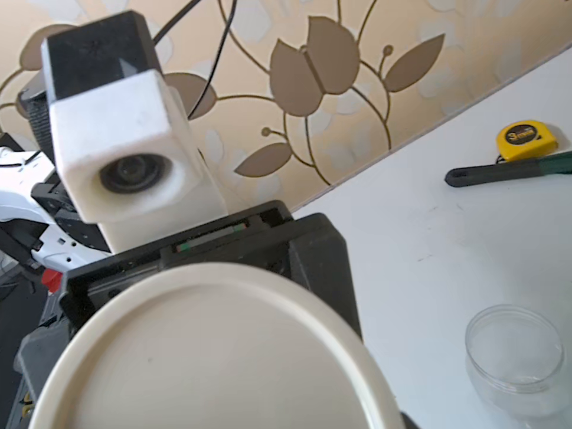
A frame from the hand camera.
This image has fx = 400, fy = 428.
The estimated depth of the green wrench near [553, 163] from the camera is 56.4 cm.
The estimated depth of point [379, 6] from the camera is 66.3 cm.
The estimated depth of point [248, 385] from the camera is 9.1 cm.
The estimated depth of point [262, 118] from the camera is 71.8 cm.
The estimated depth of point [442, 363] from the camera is 48.1 cm.
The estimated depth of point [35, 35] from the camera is 55.2 cm.
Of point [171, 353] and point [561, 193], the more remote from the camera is point [561, 193].
